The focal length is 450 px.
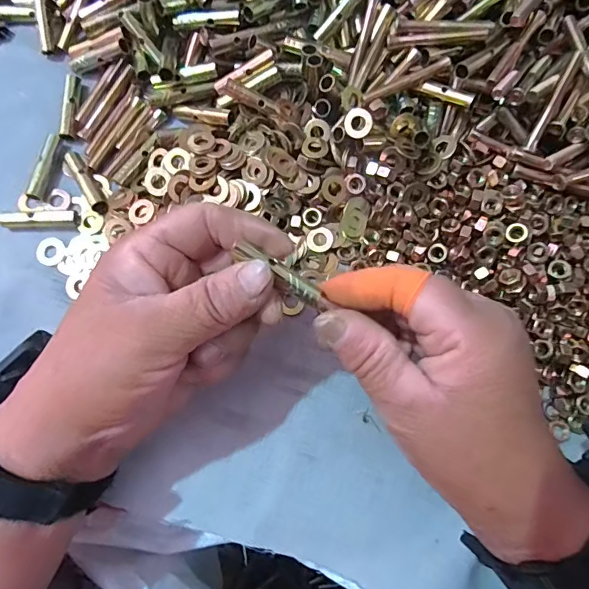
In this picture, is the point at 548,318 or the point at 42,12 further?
the point at 42,12

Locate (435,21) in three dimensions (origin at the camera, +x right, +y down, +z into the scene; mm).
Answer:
(85, -164, 268)

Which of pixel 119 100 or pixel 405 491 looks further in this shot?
pixel 119 100

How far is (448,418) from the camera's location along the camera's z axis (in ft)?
0.567

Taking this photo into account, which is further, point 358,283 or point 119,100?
point 119,100

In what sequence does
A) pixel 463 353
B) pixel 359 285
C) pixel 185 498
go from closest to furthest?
1. pixel 463 353
2. pixel 359 285
3. pixel 185 498

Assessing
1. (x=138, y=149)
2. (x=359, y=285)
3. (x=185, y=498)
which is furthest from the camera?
(x=138, y=149)

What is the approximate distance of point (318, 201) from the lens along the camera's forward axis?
0.276 m

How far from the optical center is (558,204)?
10.60 inches

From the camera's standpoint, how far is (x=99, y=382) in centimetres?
17.3

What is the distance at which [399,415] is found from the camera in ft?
0.593

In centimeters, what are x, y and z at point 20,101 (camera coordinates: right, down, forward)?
(-18.2, -12.8, 30.0)

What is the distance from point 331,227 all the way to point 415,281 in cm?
10.9

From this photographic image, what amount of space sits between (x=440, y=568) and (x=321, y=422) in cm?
9.7

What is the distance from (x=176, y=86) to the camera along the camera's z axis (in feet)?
0.955

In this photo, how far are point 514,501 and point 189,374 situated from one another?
14.0cm

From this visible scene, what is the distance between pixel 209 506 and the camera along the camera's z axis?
0.822 ft

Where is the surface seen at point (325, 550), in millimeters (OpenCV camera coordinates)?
(17, 141, 251)

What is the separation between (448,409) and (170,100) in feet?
0.823

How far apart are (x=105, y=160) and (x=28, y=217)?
0.191ft

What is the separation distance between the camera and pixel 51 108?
0.296 metres

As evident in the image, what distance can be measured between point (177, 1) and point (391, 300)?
0.240m

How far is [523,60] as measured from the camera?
0.274 m
